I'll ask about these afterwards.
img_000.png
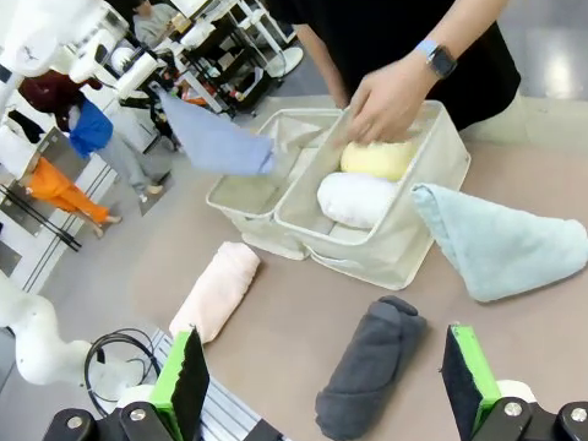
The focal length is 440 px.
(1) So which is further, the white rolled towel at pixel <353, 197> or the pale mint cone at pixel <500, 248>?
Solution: the white rolled towel
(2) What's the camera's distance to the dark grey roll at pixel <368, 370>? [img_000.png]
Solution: about 0.556 m
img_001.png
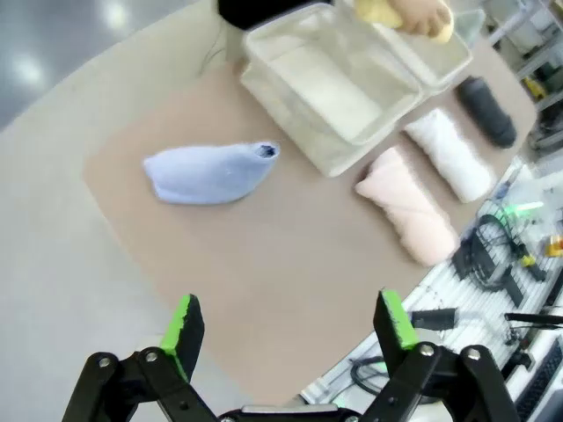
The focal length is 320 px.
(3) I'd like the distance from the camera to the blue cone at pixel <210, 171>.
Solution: about 0.443 m
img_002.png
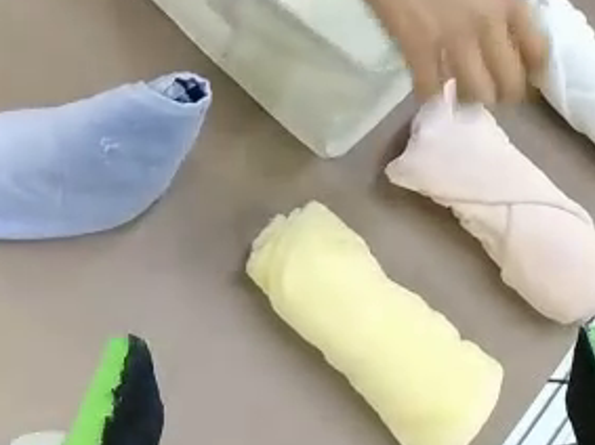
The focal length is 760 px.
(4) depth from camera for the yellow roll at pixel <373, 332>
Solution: about 0.543 m
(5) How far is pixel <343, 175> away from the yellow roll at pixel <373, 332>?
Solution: about 0.163 m
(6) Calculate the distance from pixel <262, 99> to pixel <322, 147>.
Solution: about 0.067 m
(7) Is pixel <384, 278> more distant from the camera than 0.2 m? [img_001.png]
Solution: yes
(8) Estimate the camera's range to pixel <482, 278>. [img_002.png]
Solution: about 0.654 m
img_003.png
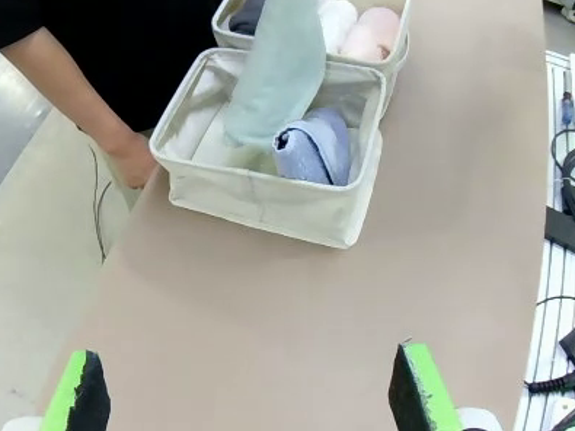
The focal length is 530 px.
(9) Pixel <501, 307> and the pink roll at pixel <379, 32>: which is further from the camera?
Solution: the pink roll at pixel <379, 32>
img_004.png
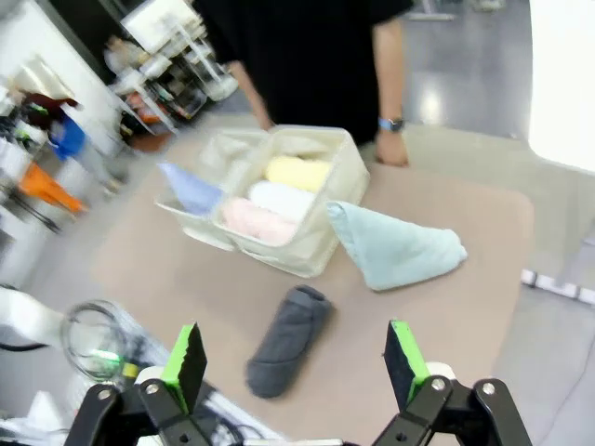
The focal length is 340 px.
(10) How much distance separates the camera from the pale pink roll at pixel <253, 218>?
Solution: about 0.696 m
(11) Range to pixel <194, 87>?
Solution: about 3.074 m
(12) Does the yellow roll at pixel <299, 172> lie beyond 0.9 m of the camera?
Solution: no
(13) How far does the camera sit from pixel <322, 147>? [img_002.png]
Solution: about 0.640 m
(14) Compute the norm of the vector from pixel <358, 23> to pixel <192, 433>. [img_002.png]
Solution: about 0.397 m
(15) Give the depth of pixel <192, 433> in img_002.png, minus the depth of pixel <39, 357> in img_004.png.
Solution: -1.755 m
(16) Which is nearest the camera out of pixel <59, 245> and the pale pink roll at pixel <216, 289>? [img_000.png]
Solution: the pale pink roll at pixel <216, 289>
